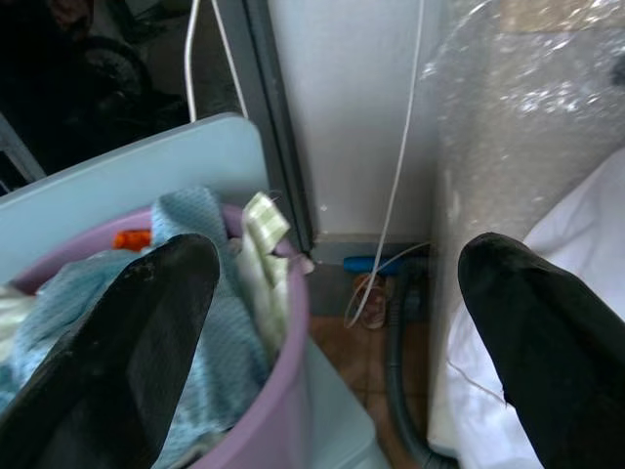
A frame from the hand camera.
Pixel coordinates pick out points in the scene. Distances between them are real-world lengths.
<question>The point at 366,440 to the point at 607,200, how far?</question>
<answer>~13.5 inches</answer>
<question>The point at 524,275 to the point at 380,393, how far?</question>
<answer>~31.7 inches</answer>
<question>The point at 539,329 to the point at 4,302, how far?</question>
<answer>~16.4 inches</answer>
